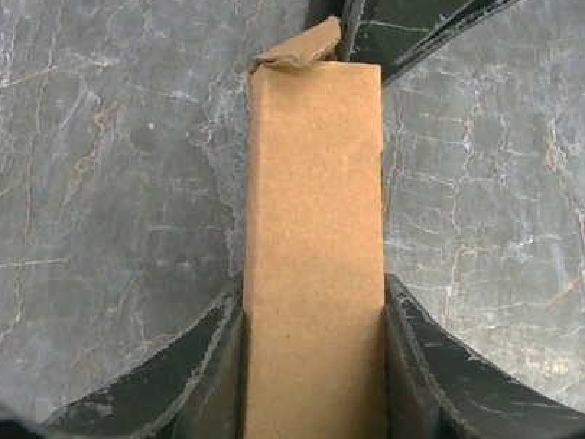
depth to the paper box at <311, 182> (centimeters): 12.7
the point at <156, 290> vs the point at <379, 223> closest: point at <379, 223>
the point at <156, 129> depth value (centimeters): 27.6
